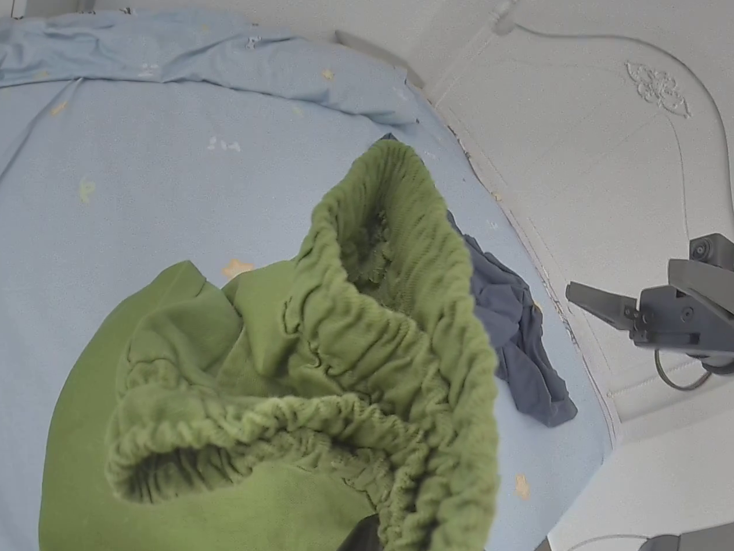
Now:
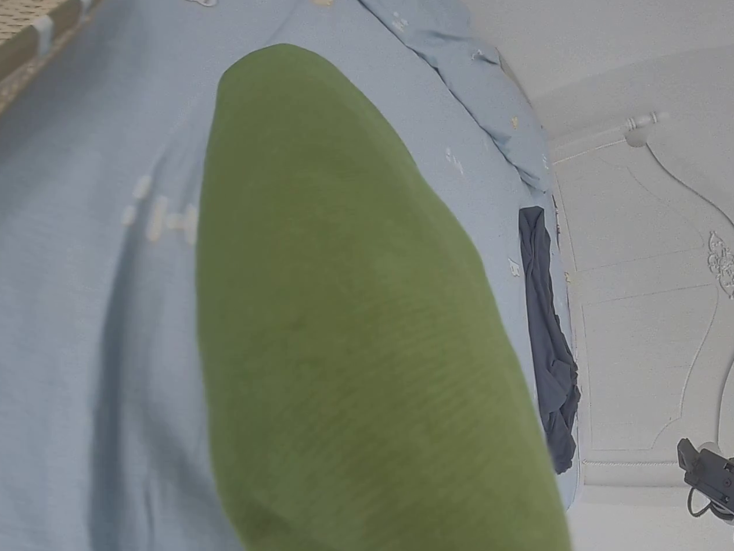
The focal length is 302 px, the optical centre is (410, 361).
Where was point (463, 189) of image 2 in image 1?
[237, 163]
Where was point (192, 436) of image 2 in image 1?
out of view
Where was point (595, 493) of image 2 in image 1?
[639, 427]
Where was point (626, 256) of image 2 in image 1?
[550, 139]
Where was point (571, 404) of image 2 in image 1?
[531, 330]
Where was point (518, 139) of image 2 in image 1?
[342, 86]
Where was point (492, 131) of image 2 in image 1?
[303, 96]
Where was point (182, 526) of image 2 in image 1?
out of view
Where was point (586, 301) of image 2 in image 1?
[531, 211]
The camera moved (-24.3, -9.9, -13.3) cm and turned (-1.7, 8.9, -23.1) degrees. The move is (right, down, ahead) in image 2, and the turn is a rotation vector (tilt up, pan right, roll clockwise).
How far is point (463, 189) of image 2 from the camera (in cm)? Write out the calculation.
In image 1: (237, 163)
Lens distortion: too large to triangulate
Depth ≈ 43.2 cm
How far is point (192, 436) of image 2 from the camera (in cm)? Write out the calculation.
In image 1: out of view, so can't triangulate
Depth ≈ 14.1 cm
